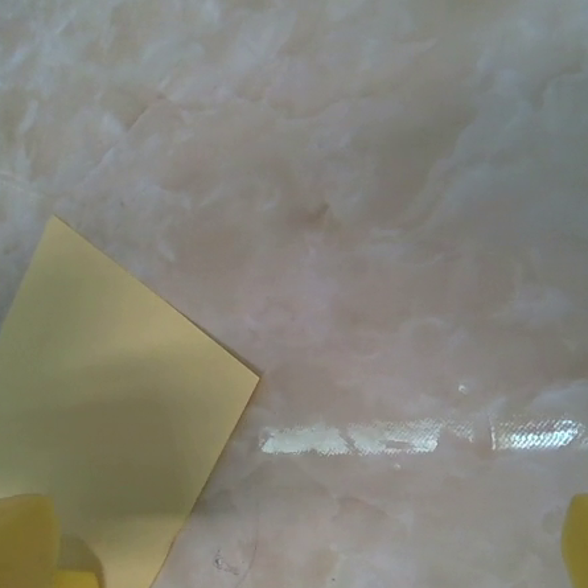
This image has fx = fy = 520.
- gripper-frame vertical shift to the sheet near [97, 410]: down 8 centimetres
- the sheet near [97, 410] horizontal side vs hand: left
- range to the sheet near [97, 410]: 26 centimetres
